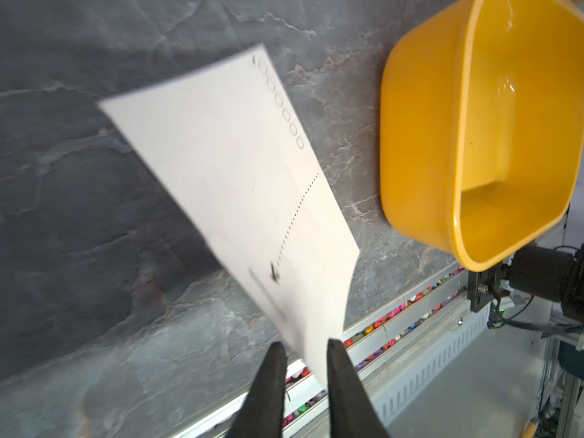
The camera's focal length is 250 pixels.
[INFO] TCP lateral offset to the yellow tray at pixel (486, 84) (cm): right by 19
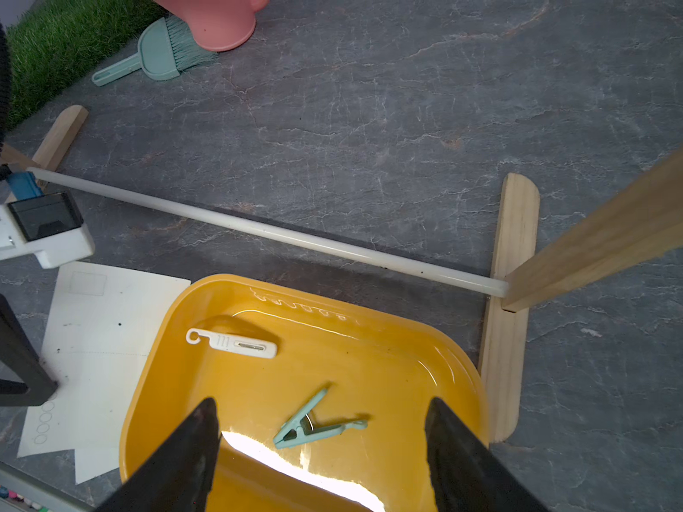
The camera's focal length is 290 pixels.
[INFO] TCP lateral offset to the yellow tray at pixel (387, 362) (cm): right by 6
